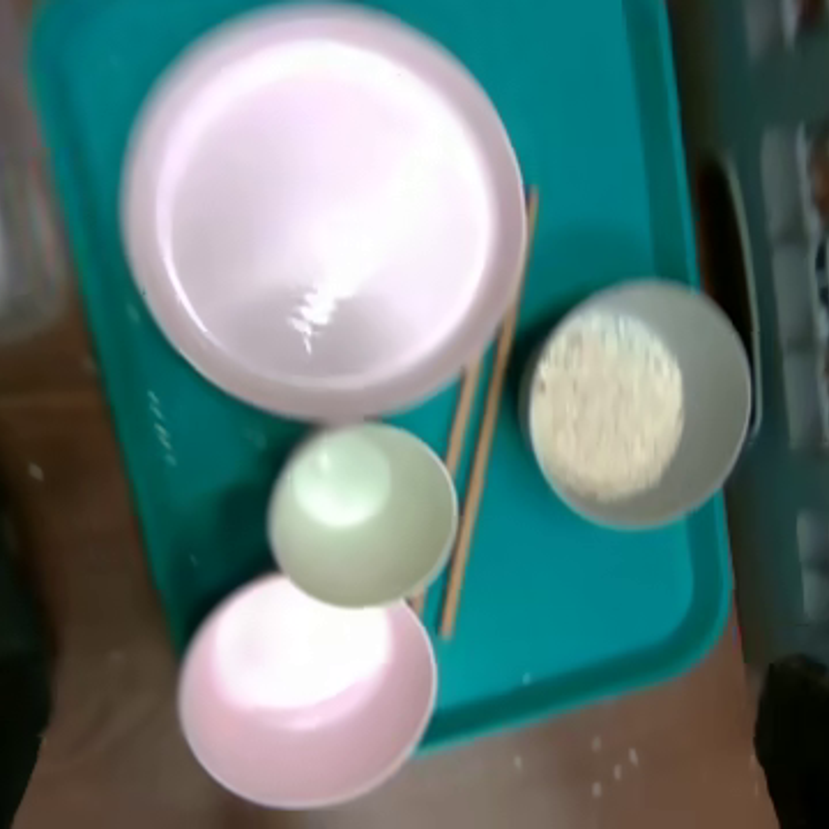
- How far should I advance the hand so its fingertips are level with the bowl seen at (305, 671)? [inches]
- Estimated 8.6 inches.
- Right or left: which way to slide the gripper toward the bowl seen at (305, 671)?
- Confirmed: left.
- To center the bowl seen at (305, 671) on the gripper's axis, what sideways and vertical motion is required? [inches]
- Shift 2.0 inches to the left and 8.5 inches down.
